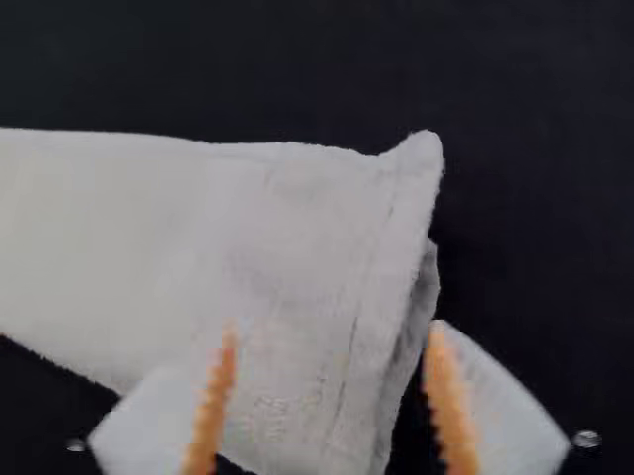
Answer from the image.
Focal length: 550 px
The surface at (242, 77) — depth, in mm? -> Looks like 240 millimetres.
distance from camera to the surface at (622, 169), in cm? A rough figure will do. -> That's 16 centimetres.
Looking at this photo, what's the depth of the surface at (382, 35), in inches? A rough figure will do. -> Around 9 inches.
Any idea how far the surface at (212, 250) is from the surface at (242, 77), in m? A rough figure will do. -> Roughly 0.09 metres.
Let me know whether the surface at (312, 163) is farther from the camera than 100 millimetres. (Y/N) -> Y
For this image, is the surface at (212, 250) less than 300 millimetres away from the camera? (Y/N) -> Y
